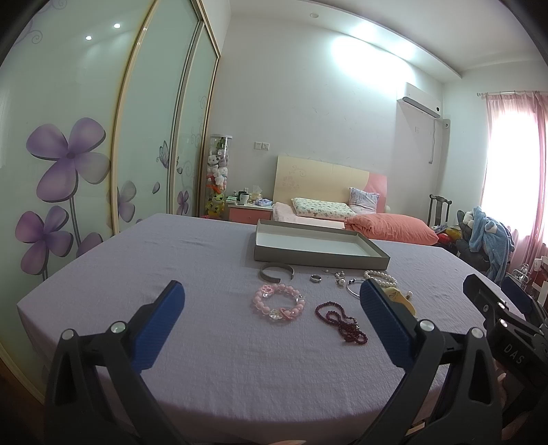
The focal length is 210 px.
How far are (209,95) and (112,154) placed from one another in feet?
6.00

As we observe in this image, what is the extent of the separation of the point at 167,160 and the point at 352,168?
6.793 ft

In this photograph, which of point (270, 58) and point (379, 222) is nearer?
point (379, 222)

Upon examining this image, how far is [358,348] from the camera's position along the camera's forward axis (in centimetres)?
22.5

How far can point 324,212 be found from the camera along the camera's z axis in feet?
6.83

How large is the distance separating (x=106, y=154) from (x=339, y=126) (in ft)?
8.04

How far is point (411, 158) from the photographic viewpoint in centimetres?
249.8

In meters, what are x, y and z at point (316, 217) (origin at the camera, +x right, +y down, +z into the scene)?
(0.421, -0.047, 2.079)

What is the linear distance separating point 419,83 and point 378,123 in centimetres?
124.0

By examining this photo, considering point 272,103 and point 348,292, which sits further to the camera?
point 272,103

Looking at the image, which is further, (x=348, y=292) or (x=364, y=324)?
(x=348, y=292)

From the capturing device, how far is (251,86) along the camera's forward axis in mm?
2149

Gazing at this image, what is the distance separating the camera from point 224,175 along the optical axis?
2252 mm

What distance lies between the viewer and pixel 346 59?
2078 mm

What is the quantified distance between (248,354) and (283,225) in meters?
0.45

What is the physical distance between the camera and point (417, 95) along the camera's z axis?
208.2cm

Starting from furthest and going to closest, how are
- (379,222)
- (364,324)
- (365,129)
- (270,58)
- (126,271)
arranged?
(365,129)
(270,58)
(379,222)
(126,271)
(364,324)

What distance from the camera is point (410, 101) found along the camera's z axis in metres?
2.15

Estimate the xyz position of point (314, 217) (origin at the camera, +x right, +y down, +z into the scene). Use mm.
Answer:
(406, -47, 2077)

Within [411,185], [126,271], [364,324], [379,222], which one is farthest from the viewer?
[411,185]

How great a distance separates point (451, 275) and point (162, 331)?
0.70 meters

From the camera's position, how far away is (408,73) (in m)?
2.12

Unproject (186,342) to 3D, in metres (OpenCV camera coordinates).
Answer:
(-0.103, 0.141, 0.204)
